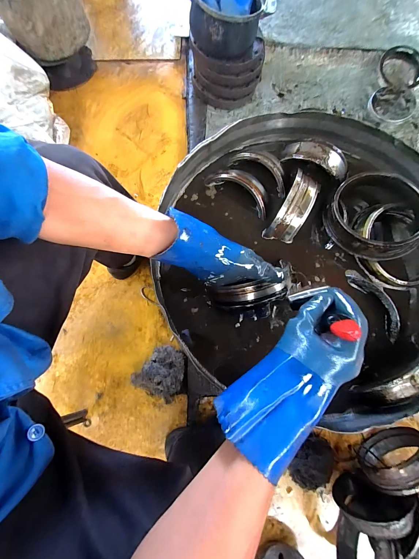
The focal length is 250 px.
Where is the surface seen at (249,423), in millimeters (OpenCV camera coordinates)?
(40, 143, 245)

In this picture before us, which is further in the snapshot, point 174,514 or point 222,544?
point 174,514

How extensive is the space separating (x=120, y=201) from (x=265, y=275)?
22.7 cm

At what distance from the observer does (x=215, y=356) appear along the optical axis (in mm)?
606

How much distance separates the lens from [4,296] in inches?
9.46

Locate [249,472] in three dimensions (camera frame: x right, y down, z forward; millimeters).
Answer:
(37, 178, 227)

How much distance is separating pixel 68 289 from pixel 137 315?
0.385m

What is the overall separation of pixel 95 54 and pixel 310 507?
1.846 metres

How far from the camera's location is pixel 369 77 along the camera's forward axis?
97.4 cm

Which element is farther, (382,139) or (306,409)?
(382,139)

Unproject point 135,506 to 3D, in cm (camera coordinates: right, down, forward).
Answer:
(-8.9, 27.1, 29.5)

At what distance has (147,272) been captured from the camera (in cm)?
84.9

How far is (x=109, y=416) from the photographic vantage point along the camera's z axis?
0.746 meters

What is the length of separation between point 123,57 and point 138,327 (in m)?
1.179

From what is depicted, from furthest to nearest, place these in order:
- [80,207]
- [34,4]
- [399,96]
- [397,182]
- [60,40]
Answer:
[399,96], [60,40], [34,4], [397,182], [80,207]

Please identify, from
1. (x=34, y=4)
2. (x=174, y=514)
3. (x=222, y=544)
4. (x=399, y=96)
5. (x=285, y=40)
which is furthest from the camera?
(x=285, y=40)

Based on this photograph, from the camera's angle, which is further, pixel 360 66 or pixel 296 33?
pixel 296 33

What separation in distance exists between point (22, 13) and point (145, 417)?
4.252 ft

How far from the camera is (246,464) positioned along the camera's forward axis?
9.13 inches

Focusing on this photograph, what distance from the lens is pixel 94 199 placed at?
12.05 inches

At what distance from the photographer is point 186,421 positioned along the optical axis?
739 millimetres

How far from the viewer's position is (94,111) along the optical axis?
3.279ft

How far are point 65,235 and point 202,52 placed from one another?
2.937 feet
